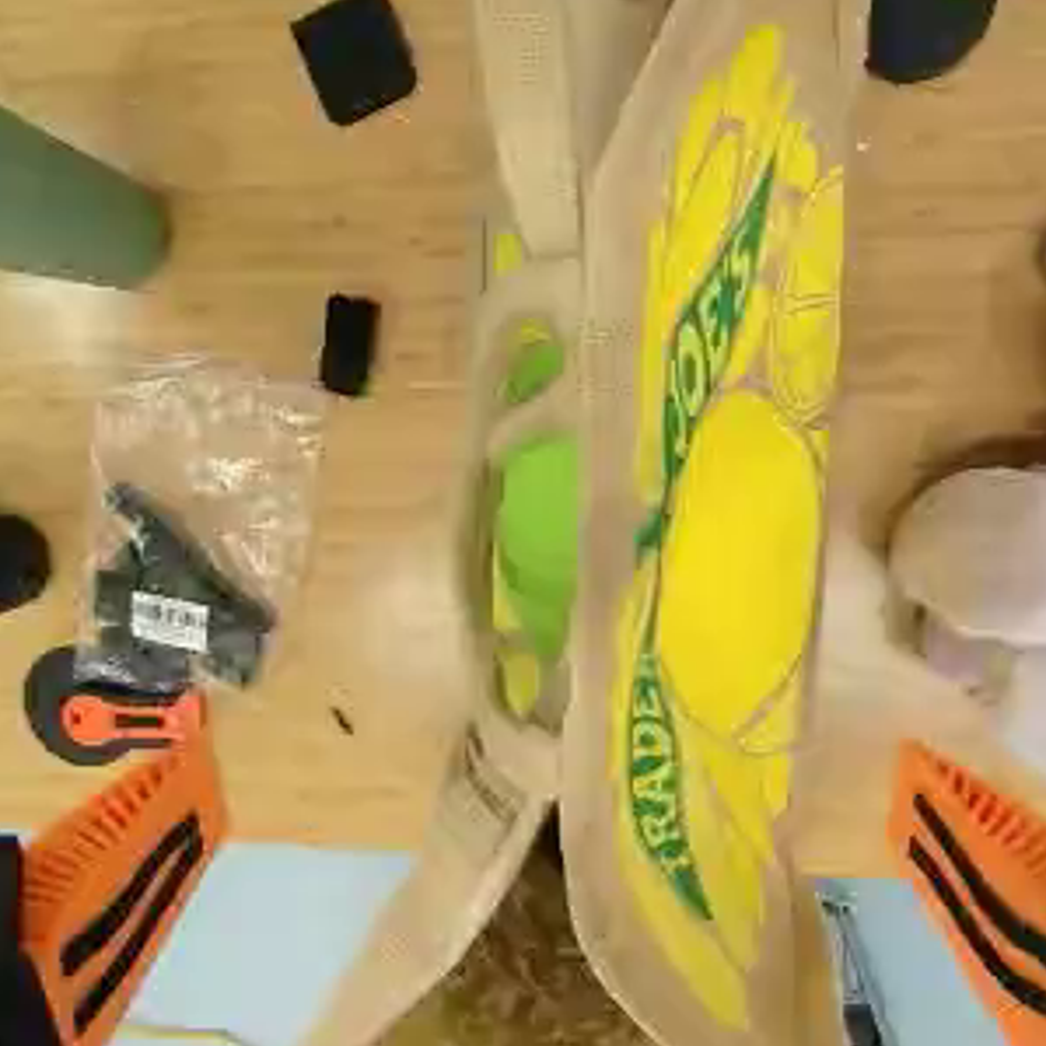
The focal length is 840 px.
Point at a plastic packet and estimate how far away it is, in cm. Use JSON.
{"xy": [208, 446], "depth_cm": 54.8}
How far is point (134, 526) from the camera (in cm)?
56.1
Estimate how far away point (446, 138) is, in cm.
49.7
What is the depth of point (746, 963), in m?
0.305
